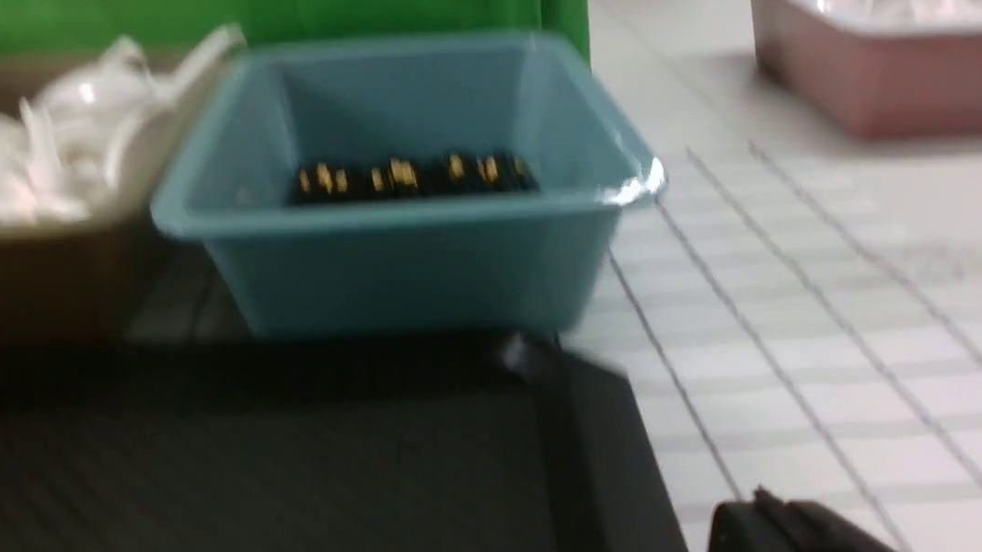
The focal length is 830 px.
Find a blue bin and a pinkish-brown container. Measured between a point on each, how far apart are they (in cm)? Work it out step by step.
Blue bin: pixel (410, 247), depth: about 37.0 cm
Pinkish-brown container: pixel (888, 64), depth: about 62.2 cm
Offset in the image plane: about 37.6 cm
Depth offset = 62.2 - 37.0 = 25.2 cm
Straight-line distance = sqrt(offset in the image plane^2 + depth offset^2) = sqrt(37.6^2 + 25.2^2) = 45.3 cm
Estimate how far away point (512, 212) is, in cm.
35.2
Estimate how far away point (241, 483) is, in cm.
35.2
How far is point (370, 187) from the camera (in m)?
0.575
